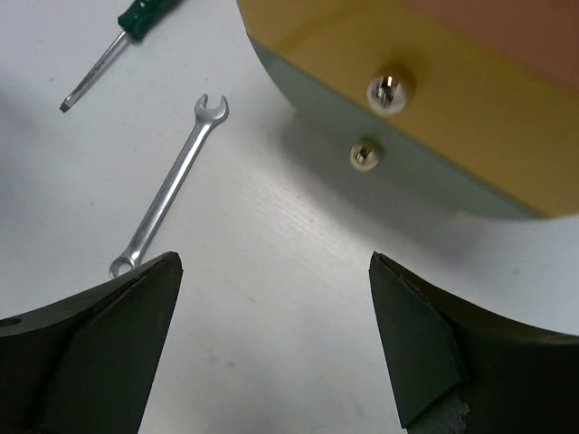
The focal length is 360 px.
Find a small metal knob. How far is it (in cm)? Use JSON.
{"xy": [386, 95], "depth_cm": 16.4}
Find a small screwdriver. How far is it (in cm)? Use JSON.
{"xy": [143, 14], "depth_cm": 34.0}
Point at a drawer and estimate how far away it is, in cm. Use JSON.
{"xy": [483, 110], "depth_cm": 15.4}
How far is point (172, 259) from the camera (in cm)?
14.0
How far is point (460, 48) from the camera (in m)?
0.136
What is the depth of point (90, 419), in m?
0.084
